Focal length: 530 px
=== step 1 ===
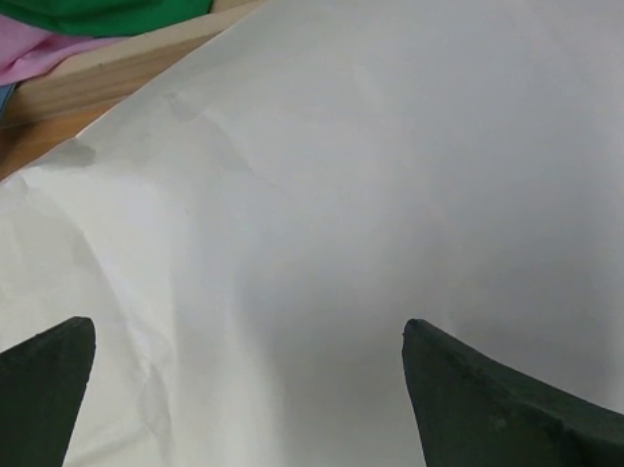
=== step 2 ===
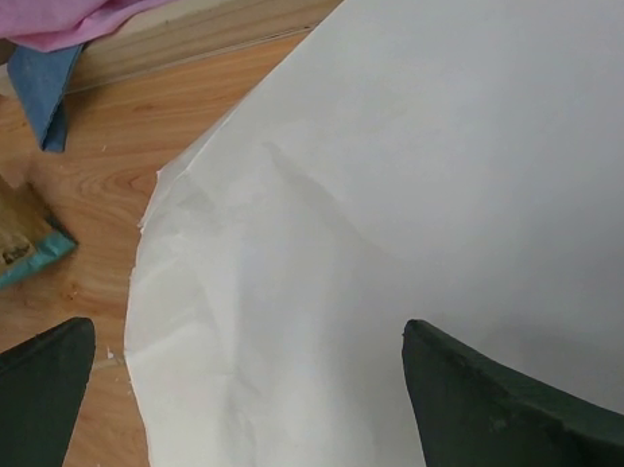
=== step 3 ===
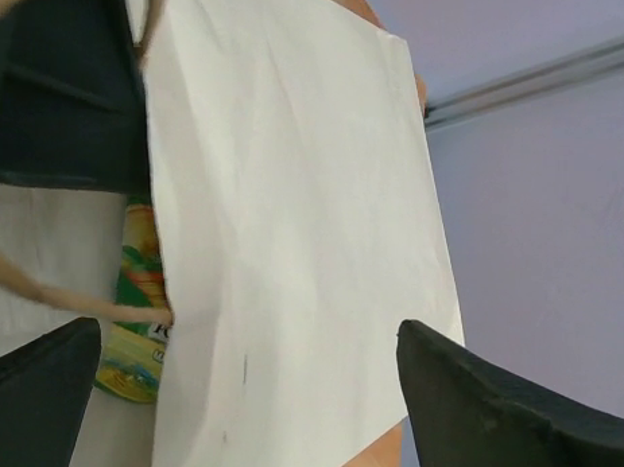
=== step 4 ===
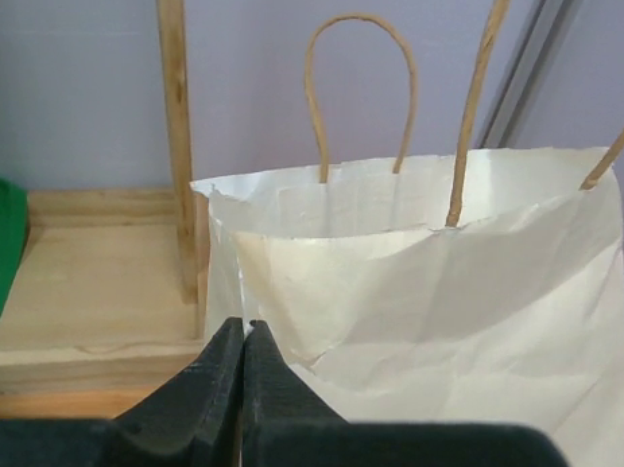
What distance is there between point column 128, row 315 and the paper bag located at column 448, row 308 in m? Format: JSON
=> {"answer_m": 0.412}
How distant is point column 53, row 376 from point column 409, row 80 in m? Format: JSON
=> {"answer_m": 0.455}
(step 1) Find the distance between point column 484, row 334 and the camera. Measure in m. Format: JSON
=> {"answer_m": 0.180}
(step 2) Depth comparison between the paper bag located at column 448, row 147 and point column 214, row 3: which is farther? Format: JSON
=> {"answer": "point column 214, row 3"}
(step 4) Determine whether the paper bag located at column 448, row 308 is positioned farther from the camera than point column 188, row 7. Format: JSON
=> {"answer": false}
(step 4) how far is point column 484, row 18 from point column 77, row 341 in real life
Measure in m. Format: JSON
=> {"answer_m": 0.510}
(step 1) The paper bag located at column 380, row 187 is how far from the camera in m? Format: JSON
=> {"answer_m": 0.193}
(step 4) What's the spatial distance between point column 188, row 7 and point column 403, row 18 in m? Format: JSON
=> {"answer_m": 0.203}
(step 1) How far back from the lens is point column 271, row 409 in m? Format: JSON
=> {"answer_m": 0.188}
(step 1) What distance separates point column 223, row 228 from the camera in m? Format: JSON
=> {"answer_m": 0.195}
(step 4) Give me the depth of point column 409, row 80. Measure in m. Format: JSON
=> {"answer_m": 0.564}
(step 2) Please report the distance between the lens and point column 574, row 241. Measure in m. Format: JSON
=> {"answer_m": 0.158}
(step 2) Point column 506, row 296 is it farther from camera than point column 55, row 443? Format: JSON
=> {"answer": true}
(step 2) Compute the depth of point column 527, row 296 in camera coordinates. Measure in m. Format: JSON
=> {"answer_m": 0.162}
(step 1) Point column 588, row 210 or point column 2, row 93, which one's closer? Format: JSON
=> {"answer": "point column 588, row 210"}
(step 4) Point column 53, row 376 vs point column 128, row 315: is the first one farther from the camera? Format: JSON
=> {"answer": false}
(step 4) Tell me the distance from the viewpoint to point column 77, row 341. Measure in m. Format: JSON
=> {"answer_m": 0.504}
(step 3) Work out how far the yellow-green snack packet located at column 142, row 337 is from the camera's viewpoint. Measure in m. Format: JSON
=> {"answer_m": 0.274}
